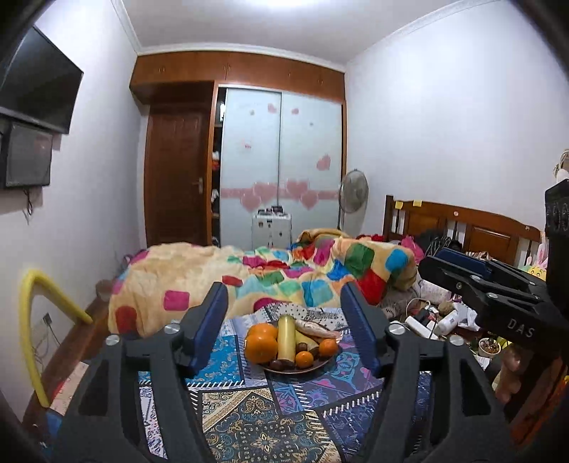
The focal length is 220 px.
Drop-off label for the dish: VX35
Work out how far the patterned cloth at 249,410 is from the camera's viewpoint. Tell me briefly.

About 0.25 meters from the camera.

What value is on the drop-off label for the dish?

The drop-off label for the dish is VX35.

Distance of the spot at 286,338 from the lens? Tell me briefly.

The spot at 286,338 sits about 0.38 meters away.

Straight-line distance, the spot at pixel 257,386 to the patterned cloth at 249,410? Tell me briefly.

I get 0.06 meters.

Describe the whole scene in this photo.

This is a bedroom with white walls, a tall wardrobe and a bed covered in patterned fabrics. A round dish of produce-like items sits on a patterned cloth in front, and black gripper parts reach in from the edges. Dark screens hang on the left wall, and assorted items are piled on the right.

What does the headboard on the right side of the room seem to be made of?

It seems to be made of brown wood.

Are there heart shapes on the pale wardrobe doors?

Yes, the pale doors are decorated with pink hearts.

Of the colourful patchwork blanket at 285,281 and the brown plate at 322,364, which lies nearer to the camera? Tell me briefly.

The brown plate, I think.

